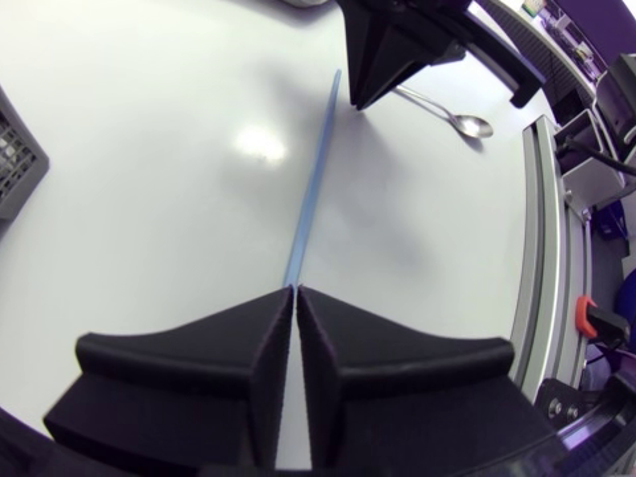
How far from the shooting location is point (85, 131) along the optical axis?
13.7 cm

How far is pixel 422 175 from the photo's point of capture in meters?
0.202

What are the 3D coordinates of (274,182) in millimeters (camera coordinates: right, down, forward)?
(-24, -32, 166)

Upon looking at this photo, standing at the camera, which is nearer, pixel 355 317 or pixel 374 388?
pixel 374 388

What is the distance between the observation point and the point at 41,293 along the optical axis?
0.350ft

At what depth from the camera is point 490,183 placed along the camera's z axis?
228 millimetres

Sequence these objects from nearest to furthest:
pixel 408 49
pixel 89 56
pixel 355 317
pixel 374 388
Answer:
pixel 374 388
pixel 355 317
pixel 408 49
pixel 89 56

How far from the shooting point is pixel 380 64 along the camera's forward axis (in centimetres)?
14.7

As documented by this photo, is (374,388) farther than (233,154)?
No

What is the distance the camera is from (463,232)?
20.0cm

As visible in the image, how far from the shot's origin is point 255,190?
0.161m

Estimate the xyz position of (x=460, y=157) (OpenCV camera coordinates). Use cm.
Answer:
(12.0, -6.5, 22.4)

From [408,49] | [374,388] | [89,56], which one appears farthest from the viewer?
[89,56]

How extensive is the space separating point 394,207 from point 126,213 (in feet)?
0.518

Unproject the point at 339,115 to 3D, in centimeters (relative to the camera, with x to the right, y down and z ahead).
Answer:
(1.6, -8.4, 19.5)

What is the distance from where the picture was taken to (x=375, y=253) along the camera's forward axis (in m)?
0.173

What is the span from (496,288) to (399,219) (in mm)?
99

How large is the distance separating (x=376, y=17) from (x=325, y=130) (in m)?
0.081

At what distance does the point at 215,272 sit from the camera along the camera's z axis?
0.143m

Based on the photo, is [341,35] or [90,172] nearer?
[90,172]

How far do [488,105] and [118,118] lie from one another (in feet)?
1.141

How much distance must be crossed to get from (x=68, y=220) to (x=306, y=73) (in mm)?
190

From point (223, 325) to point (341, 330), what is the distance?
0.025 metres
